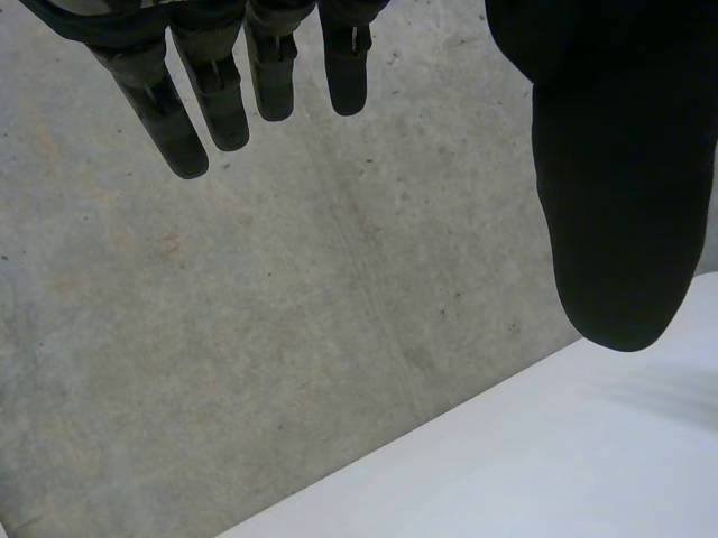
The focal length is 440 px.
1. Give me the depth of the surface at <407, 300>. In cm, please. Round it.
The depth is 71 centimetres.
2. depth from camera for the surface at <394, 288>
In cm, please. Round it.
Depth: 71 centimetres.
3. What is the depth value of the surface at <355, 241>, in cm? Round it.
About 69 centimetres.
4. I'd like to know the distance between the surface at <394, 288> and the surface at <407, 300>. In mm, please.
They're about 30 millimetres apart.
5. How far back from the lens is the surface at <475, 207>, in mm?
It's 745 millimetres away.
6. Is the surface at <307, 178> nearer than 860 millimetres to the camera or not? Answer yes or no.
yes
